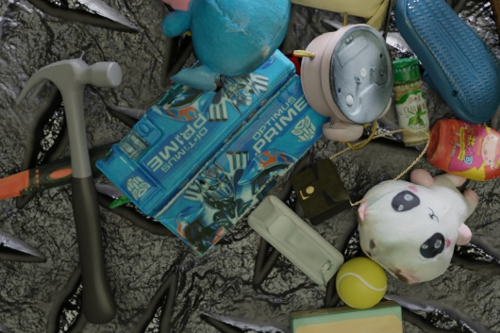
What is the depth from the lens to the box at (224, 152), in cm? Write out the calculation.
Edges: (143, 213), (293, 64)
Physical size across the view ≈ 24.8 cm
Size in the image = √((293 - 143)² + (213 - 64)²) = 211 px
Focal length ≈ 870 px
Distance from the camera = focal length × physical size / size in the image = 870 × 24.8 / 211 = 102.3 cm
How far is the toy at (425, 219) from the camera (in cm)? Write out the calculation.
Edges: (357, 208), (476, 208)
Physical size across the view ≈ 15.1 cm
Size in the image = 476 - 357 = 119 px
Distance from the camera = focal length × physical size / size in the image = 870 × 15.1 / 119 = 110.4 cm
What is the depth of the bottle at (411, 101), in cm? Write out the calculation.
Edges: (402, 58), (418, 146)
Physical size across the view ≈ 11.5 cm
Size in the image = √((418 - 402)² + (146 - 58)²) = 89 px
Distance from the camera = focal length × physical size / size in the image = 870 × 11.5 / 89 = 112.4 cm
